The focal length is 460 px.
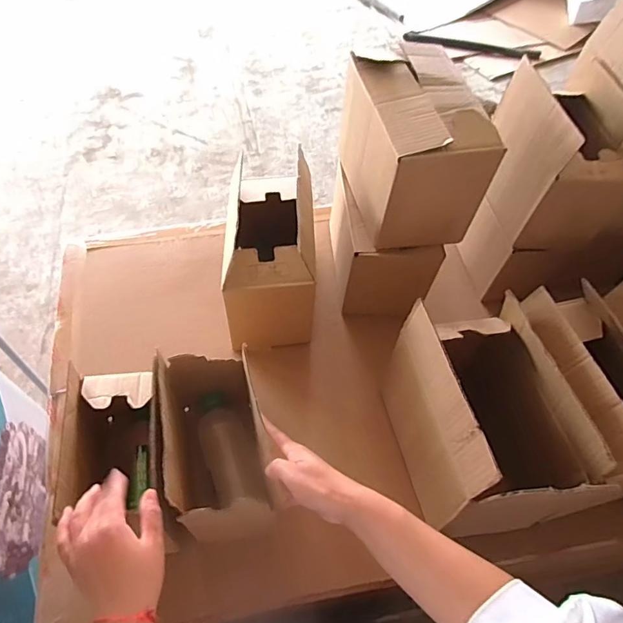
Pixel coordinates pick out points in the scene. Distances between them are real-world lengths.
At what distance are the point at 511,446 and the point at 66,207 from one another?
218.8 centimetres

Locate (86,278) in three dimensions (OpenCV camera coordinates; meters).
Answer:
(-0.422, -0.060, 0.842)

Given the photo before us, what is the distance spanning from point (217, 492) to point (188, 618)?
0.511 ft

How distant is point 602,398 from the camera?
0.514m

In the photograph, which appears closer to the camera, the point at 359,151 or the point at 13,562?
the point at 359,151

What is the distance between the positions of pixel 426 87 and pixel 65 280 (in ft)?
2.223

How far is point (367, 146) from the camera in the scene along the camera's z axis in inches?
26.18

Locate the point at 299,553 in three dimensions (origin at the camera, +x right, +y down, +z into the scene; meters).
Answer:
(-0.016, 0.318, 0.582)

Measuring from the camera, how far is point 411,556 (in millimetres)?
404

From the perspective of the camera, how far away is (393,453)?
0.682 metres

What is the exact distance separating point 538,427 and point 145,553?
462 mm

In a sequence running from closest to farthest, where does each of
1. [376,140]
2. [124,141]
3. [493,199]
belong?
[376,140]
[493,199]
[124,141]

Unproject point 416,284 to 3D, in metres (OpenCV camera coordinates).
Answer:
(0.160, -0.039, 0.747)

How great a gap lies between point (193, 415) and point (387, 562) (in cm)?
37.7

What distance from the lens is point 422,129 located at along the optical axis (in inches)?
23.65

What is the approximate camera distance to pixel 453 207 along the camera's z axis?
0.666 m

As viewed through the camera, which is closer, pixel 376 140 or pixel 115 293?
pixel 376 140

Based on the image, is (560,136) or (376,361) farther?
(376,361)

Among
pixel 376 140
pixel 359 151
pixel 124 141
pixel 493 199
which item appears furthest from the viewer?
pixel 124 141

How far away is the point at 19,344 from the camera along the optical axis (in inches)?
64.39

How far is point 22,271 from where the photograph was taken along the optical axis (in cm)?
191.4

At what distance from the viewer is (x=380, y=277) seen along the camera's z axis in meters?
0.741

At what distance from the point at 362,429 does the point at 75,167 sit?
2254 millimetres
